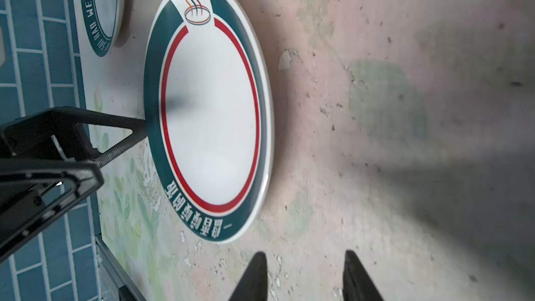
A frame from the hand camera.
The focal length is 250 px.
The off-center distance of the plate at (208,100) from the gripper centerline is seven centimetres left.
